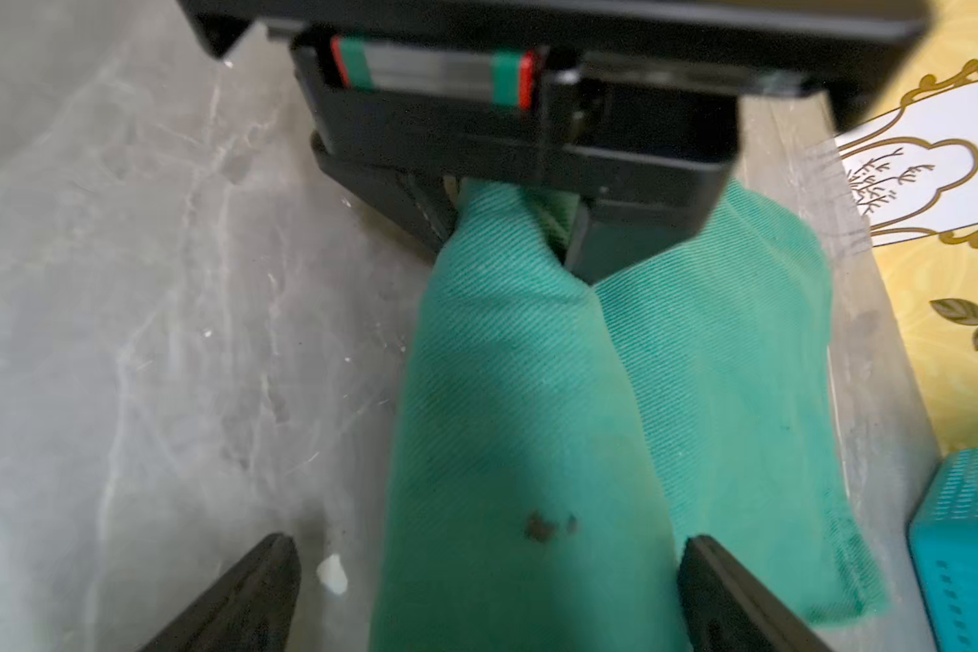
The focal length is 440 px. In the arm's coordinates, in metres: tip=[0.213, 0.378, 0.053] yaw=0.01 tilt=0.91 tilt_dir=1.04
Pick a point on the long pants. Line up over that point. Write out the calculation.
Long pants: pixel (520, 422)
Going straight down, the gripper lands at: (477, 556)
Error right in the picture ≈ 0.002 m
Error up in the picture ≈ 0.026 m
Picture right, in the arm's axes = (cos(yaw), sin(yaw)) = (cos(0.01), sin(0.01)) = (1.000, 0.010)
Picture up, in the arm's axes = (-sin(yaw), cos(yaw)) = (-0.010, 1.000)
Move = error right · picture right + error up · picture up = 0.002 · (1.000, 0.010) + 0.026 · (-0.010, 1.000) = (0.002, 0.026) m
Target = tip + move = (0.213, 0.378) + (0.002, 0.026) = (0.215, 0.404) m
Length of the move = √(0.002² + 0.026²) = 0.026 m
Lined up before the move (within 0.02 m)? 0.026 ≥ 0.02, so no
